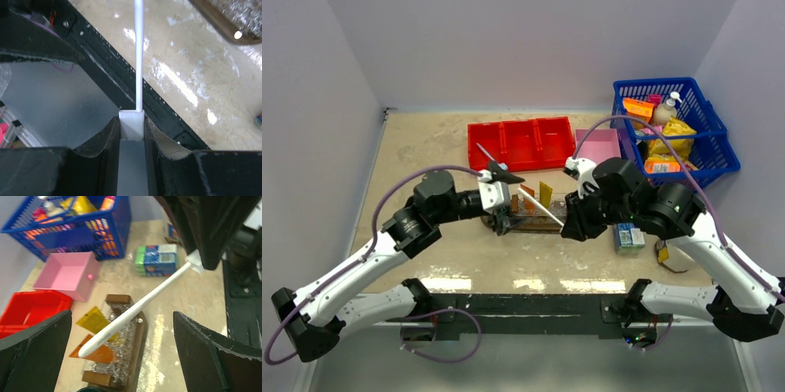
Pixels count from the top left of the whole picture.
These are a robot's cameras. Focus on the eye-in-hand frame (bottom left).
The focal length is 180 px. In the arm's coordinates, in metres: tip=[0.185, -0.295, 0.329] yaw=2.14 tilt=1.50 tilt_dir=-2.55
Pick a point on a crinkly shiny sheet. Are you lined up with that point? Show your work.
Crinkly shiny sheet: pixel (120, 335)
Where the gripper would land if lowered vertically: (168, 381)
Offset right in the picture: about -0.079 m
Offset up in the picture: about 0.078 m
Picture right, in the arm's axes = (cos(yaw), sin(yaw)) = (cos(2.14), sin(2.14)) = (-0.539, 0.842)
Picture up, in the arm's axes = (-sin(yaw), cos(yaw)) = (-0.842, -0.539)
Move = offset right * picture right + offset up * picture up = -0.079 * (-0.539, 0.842) + 0.078 * (-0.842, -0.539) = (-0.023, -0.109) m
Target = tip + move = (0.185, -0.295) + (-0.023, -0.109) = (0.162, -0.404) m
Length of the move = sqrt((-0.023)^2 + (-0.109)^2) = 0.111 m
Lined up (within 0.02 m)? 0.111 >= 0.02, so no
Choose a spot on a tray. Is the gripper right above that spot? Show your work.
Tray: pixel (137, 351)
Where the gripper would land if lowered vertically: (168, 381)
Offset right in the picture: about -0.058 m
Offset up in the picture: about 0.062 m
Picture right, in the arm's axes = (cos(yaw), sin(yaw)) = (cos(2.14), sin(2.14)) = (-0.539, 0.842)
Picture up, in the arm's axes = (-sin(yaw), cos(yaw)) = (-0.842, -0.539)
Move = offset right * picture right + offset up * picture up = -0.058 * (-0.539, 0.842) + 0.062 * (-0.842, -0.539) = (-0.021, -0.082) m
Target = tip + move = (0.185, -0.295) + (-0.021, -0.082) = (0.164, -0.377) m
Length of the move = sqrt((-0.021)^2 + (-0.082)^2) = 0.085 m
Lined up (within 0.02 m)? 0.085 >= 0.02, so no
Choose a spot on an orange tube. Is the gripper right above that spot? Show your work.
Orange tube: pixel (99, 355)
Where the gripper would land if lowered vertically: (168, 381)
Offset right in the picture: about -0.104 m
Offset up in the picture: about 0.027 m
Picture right, in the arm's axes = (cos(yaw), sin(yaw)) = (cos(2.14), sin(2.14)) = (-0.539, 0.842)
Picture up, in the arm's axes = (-sin(yaw), cos(yaw)) = (-0.842, -0.539)
Move = offset right * picture right + offset up * picture up = -0.104 * (-0.539, 0.842) + 0.027 * (-0.842, -0.539) = (0.033, -0.102) m
Target = tip + move = (0.185, -0.295) + (0.033, -0.102) = (0.218, -0.397) m
Length of the move = sqrt(0.033^2 + (-0.102)^2) = 0.107 m
Lined up (within 0.02 m)? 0.107 >= 0.02, so no
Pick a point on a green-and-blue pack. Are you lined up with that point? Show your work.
Green-and-blue pack: pixel (158, 259)
Where the gripper would land if lowered vertically: (168, 381)
Offset right in the picture: about 0.022 m, ignoring height (the point only appears left of the landing spot because of the viewpoint)
Offset up in the picture: about 0.296 m
Picture right, in the arm's axes = (cos(yaw), sin(yaw)) = (cos(2.14), sin(2.14)) = (-0.539, 0.842)
Picture up, in the arm's axes = (-sin(yaw), cos(yaw)) = (-0.842, -0.539)
Move = offset right * picture right + offset up * picture up = 0.022 * (-0.539, 0.842) + 0.296 * (-0.842, -0.539) = (-0.261, -0.141) m
Target = tip + move = (0.185, -0.295) + (-0.261, -0.141) = (-0.076, -0.436) m
Length of the move = sqrt((-0.261)^2 + (-0.141)^2) = 0.297 m
Lined up (within 0.02 m)? 0.297 >= 0.02, so no
